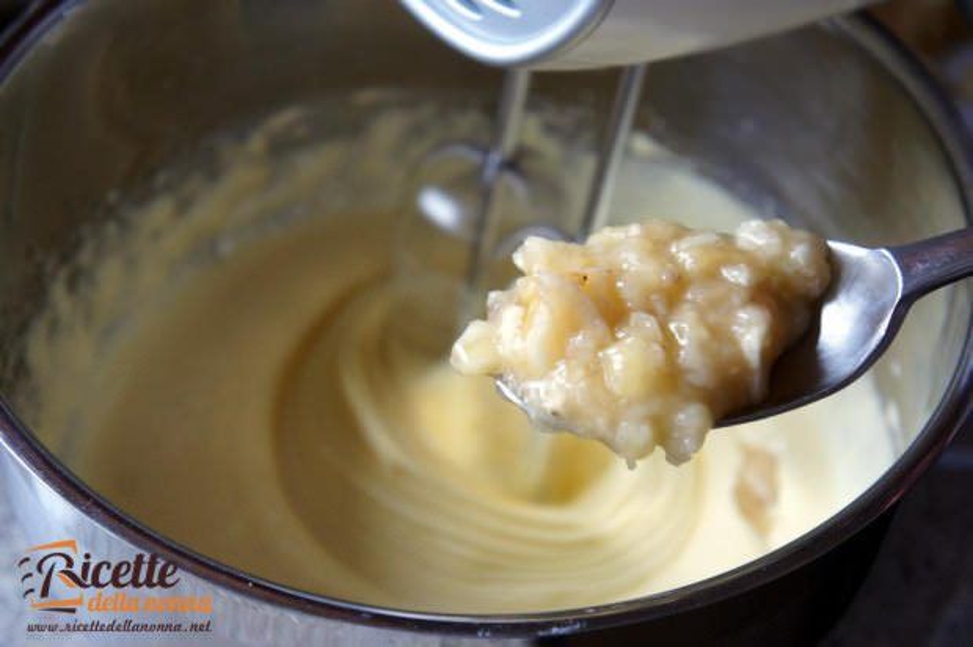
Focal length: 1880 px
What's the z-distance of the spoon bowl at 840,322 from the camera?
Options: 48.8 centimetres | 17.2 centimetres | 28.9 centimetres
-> 28.9 centimetres
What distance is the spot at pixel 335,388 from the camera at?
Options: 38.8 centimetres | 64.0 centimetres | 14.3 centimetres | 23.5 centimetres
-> 38.8 centimetres
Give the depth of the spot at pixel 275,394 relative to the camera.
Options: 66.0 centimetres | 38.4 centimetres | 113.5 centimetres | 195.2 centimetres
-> 38.4 centimetres
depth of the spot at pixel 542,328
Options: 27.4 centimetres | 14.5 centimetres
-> 27.4 centimetres
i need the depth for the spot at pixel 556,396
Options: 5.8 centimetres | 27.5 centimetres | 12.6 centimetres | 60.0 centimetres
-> 27.5 centimetres
